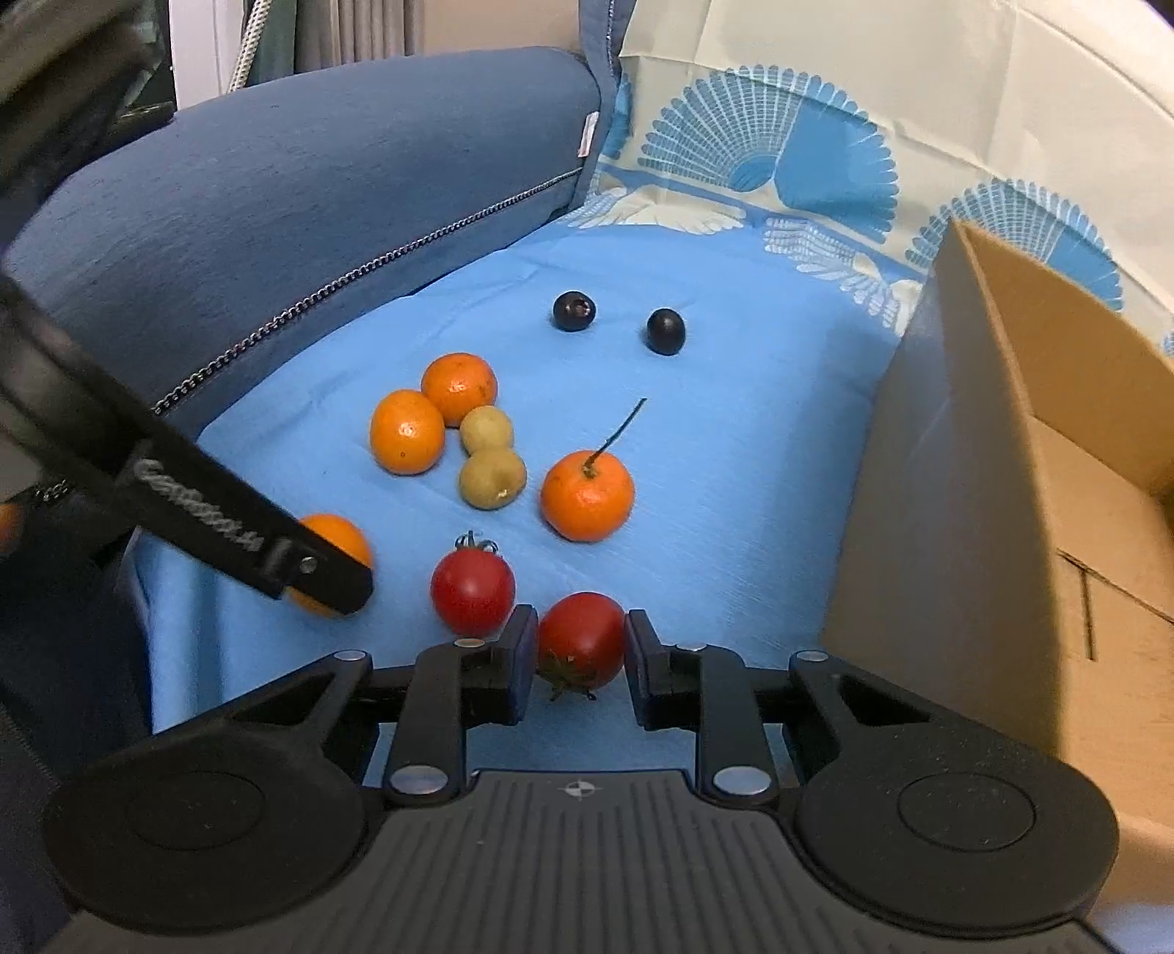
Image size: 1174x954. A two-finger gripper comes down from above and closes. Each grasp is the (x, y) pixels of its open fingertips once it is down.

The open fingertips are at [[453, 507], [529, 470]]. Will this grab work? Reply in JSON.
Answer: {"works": true}

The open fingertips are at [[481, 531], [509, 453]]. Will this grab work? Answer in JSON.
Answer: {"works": false, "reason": "blocked"}

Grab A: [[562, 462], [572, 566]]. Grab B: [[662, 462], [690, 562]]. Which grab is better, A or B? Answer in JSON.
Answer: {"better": "A", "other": "misses"}

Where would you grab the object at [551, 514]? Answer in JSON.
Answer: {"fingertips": [[542, 451], [627, 582]]}

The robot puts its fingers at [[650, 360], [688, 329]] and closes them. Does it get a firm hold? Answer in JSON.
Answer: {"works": true}

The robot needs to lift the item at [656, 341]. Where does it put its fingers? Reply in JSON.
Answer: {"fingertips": [[638, 338], [689, 341]]}

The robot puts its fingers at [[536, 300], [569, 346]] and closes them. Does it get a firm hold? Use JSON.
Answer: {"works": false, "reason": "slips"}

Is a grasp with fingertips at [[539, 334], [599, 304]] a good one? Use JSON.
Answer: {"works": true}

